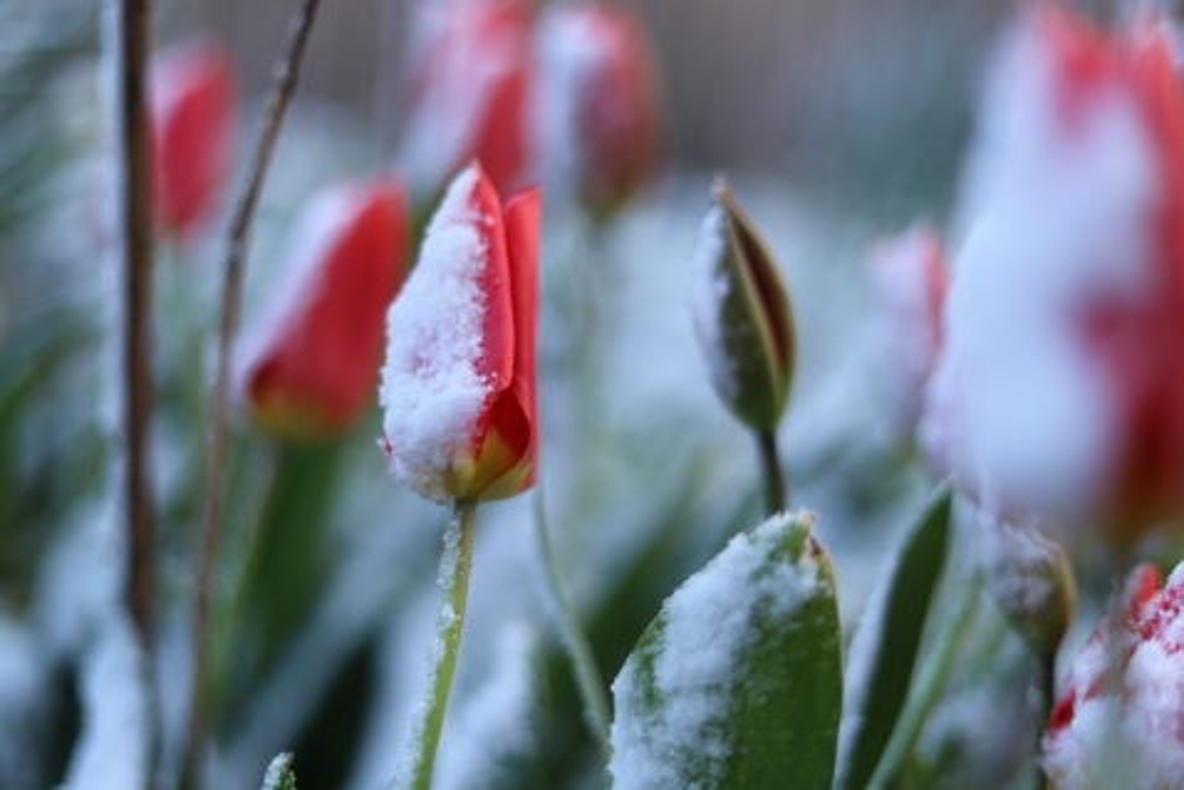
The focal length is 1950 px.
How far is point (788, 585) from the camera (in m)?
0.245
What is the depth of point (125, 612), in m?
0.351
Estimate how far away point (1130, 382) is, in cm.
21.0
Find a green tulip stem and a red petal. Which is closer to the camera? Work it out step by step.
Green tulip stem: at (575, 640), depth ≈ 30.5 cm
Red petal: at (335, 323), depth ≈ 39.2 cm
Comparison: 30.5 < 39.2
Answer: green tulip stem
